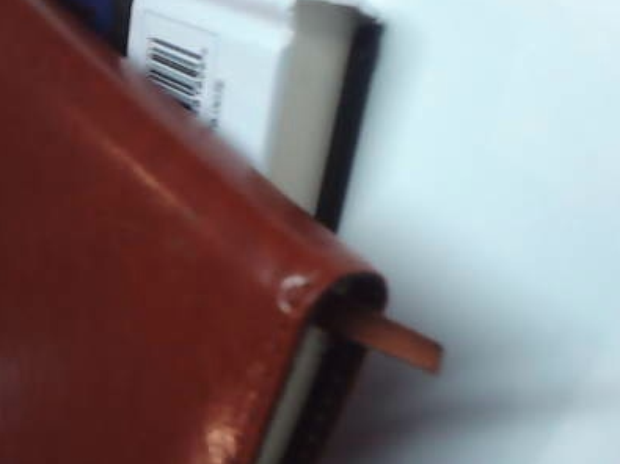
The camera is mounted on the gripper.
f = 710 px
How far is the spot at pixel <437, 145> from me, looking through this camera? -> 13.0 cm
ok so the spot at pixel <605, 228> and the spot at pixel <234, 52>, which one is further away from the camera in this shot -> The spot at pixel <234, 52>
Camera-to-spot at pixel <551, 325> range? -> 11.5 cm
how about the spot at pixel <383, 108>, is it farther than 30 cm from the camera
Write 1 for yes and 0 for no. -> 0
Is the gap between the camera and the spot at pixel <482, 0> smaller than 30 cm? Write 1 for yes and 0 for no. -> 1
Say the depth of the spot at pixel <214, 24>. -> 13.9 cm
